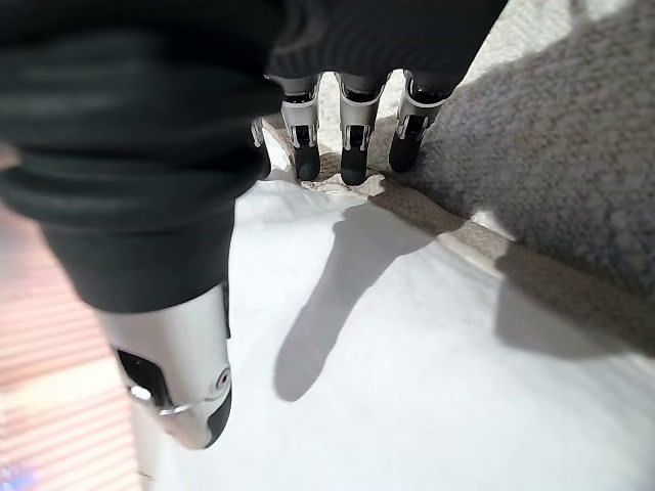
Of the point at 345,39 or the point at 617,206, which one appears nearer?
the point at 345,39

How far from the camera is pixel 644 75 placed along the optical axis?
0.098 metres

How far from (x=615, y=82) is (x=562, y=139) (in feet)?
0.074

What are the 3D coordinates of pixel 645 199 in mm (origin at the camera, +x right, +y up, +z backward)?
(112, 20, -107)

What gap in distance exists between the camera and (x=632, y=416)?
9.4 cm

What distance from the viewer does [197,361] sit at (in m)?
0.070

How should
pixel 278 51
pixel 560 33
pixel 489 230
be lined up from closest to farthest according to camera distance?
pixel 278 51, pixel 560 33, pixel 489 230

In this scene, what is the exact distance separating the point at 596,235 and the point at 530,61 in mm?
71

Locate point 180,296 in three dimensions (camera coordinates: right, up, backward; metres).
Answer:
(-0.025, -0.007, -0.061)

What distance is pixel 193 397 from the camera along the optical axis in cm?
7.5

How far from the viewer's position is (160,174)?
0.048 m

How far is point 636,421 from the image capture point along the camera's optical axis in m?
0.092

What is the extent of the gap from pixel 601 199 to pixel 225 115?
13.7 cm

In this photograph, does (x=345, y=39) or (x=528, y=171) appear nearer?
(x=345, y=39)

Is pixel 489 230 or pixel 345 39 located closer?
pixel 345 39

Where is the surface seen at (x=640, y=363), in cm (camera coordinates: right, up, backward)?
(10.8, -3.4, -10.5)

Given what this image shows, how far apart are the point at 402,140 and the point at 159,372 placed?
0.148m

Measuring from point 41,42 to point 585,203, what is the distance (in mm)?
160

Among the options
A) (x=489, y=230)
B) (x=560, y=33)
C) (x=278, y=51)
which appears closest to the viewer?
(x=278, y=51)

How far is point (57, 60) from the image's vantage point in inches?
1.50

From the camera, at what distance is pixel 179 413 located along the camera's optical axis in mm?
77

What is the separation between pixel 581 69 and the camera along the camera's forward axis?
112mm

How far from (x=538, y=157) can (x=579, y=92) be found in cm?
2.5
